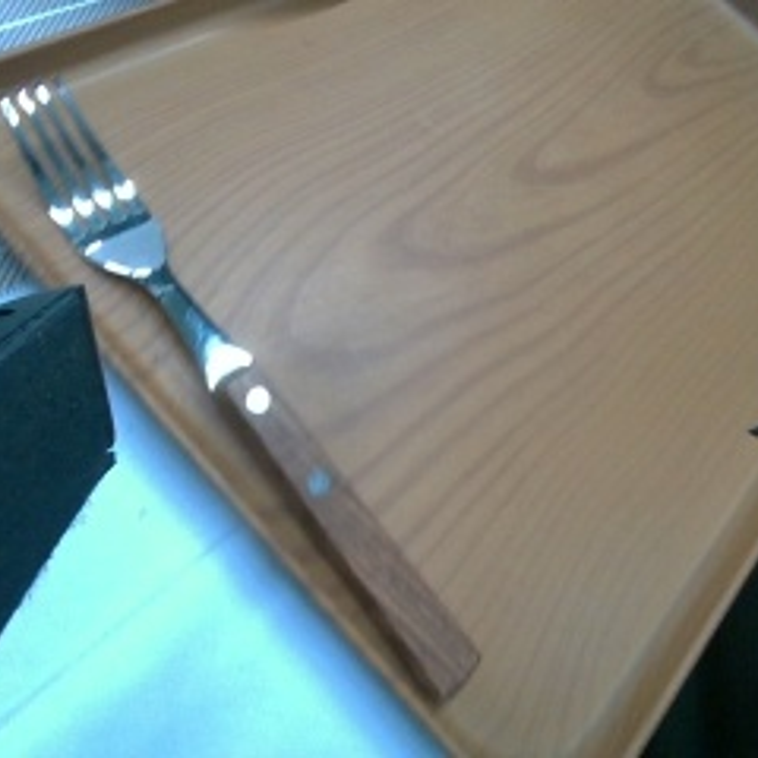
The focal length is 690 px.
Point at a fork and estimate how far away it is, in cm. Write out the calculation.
Pixel: (102, 219)
Edge pixels: (15, 93), (453, 692)
Apparent size = sqrt((453 - 15)**2 + (692 - 93)**2) = 742 px
Physical size ~ 21.6 cm
Distance = focal length * physical size / apparent size = 690 * 21.6 / 742 = 20.1 cm
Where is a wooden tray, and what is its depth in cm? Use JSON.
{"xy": [513, 203], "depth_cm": 25.5}
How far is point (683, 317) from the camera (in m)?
0.256
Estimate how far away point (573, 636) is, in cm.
19.1
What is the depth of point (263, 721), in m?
0.162
